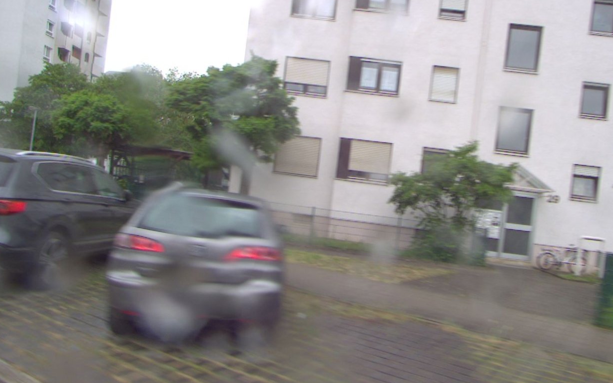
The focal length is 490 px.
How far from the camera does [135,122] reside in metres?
18.6

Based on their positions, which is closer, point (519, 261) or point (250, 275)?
point (250, 275)

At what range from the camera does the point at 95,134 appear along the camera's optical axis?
66.4 feet

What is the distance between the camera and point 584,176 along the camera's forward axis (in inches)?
632

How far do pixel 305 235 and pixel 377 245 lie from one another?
2.54 m

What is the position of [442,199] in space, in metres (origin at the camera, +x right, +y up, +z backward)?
(4.46, -0.25, -15.85)

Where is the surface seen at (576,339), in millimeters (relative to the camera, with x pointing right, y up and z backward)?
(3530, -1862, -6085)

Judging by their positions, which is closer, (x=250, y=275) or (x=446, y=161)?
(x=250, y=275)

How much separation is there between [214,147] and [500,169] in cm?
821

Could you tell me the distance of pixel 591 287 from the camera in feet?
40.5

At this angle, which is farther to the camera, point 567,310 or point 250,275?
point 567,310

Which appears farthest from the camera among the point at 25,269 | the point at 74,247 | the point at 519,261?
the point at 519,261

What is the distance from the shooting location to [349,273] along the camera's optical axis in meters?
9.99

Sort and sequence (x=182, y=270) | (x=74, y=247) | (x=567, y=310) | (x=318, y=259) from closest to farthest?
(x=182, y=270), (x=74, y=247), (x=567, y=310), (x=318, y=259)

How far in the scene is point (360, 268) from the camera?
10991 millimetres

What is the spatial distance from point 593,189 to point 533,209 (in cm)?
243

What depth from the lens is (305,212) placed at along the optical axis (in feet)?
59.5

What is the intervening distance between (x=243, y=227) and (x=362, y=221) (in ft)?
40.7

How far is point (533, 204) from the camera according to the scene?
16.2m

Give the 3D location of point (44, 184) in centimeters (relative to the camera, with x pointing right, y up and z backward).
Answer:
(-320, 8, -639)

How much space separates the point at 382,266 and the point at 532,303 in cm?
378

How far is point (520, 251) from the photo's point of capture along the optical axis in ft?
53.3

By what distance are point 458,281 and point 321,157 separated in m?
8.60
